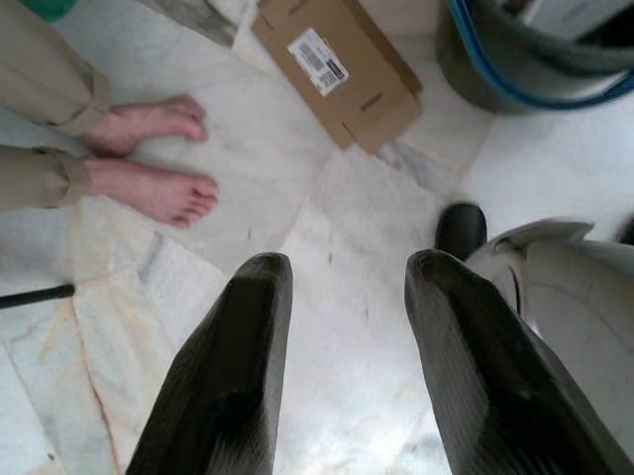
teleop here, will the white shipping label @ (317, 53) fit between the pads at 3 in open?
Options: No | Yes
Yes

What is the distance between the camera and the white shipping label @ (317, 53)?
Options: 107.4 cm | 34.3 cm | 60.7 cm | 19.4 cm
60.7 cm

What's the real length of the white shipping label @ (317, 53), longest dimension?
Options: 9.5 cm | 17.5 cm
9.5 cm

